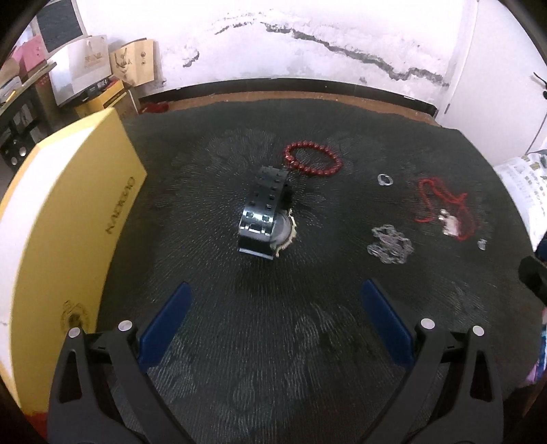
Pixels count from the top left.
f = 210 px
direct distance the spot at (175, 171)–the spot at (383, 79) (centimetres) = 164.2
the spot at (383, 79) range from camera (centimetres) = 114.4
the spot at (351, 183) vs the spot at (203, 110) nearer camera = spot at (351, 183)
